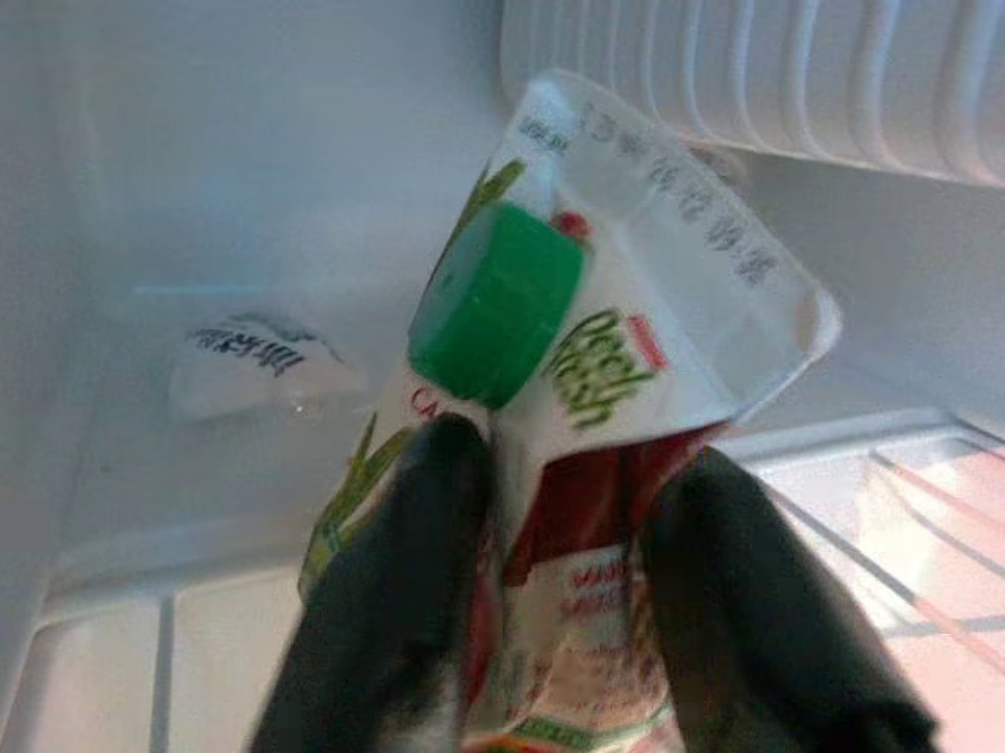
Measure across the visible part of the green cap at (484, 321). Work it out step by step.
Real span ≈ 2.5 cm
Endpoints: (448, 390), (539, 222)
Span in the image = sqrt((539 - 448)^2 + (390 - 222)^2) = 191 px
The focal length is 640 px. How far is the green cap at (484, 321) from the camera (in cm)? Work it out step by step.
Depth = focal length * real span / span in the image = 640 * 2.5 / 191 = 8.4 cm
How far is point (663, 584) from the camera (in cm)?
7.6
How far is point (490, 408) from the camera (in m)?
0.086
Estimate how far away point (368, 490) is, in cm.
10.0
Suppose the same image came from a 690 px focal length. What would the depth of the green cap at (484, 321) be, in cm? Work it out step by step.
Depth = focal length * real span / span in the image = 690 * 2.5 / 191 = 9.0 cm
